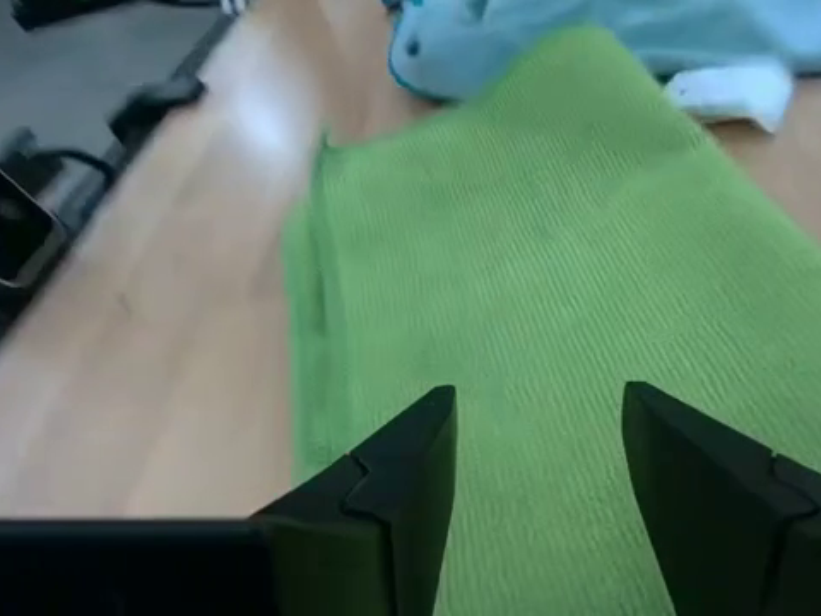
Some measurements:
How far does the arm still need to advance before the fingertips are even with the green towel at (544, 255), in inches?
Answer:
2.9 in
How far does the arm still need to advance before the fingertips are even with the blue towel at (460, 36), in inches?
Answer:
7.3 in
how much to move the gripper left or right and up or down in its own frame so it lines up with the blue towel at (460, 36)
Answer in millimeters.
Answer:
Left: 22 mm, up: 84 mm
